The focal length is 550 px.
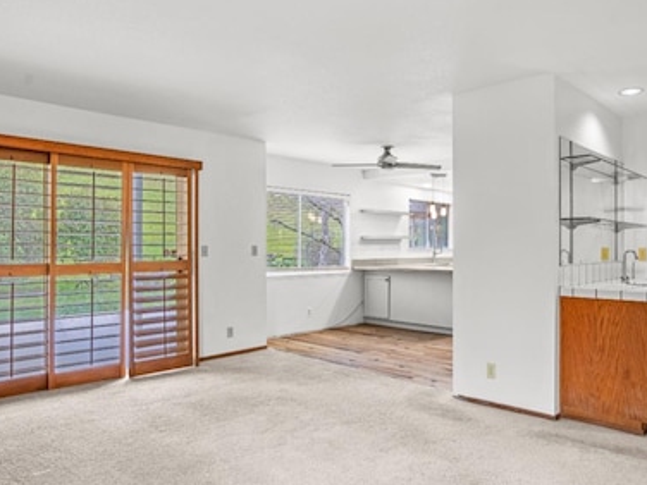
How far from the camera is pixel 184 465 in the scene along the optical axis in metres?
3.04

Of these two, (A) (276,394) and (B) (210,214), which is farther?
(B) (210,214)

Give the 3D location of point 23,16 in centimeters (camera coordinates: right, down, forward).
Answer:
(-150, -114, 293)

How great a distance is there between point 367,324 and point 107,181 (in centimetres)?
437

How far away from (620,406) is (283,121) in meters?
3.62

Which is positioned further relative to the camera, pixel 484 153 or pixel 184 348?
pixel 184 348

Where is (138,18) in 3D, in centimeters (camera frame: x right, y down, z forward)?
(-93, -115, 291)

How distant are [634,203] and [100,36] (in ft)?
14.1

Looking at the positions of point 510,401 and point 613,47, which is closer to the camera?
point 613,47

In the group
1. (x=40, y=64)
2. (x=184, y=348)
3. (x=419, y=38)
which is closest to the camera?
(x=419, y=38)

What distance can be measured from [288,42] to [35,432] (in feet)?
9.41

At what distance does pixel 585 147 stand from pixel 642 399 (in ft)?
6.14

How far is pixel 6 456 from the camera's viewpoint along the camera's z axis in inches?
128

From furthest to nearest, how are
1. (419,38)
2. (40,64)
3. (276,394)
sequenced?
(276,394) → (40,64) → (419,38)

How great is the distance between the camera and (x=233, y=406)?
4.07 m

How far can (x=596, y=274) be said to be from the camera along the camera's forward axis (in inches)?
164

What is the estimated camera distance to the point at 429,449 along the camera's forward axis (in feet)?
10.2

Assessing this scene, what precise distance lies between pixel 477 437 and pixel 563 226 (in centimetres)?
160

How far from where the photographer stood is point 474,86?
391 centimetres

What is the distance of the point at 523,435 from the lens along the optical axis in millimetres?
3274

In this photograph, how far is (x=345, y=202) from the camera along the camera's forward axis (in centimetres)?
798

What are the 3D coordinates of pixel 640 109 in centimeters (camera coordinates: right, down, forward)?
(267, -112, 437)

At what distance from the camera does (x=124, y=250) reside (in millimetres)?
4976
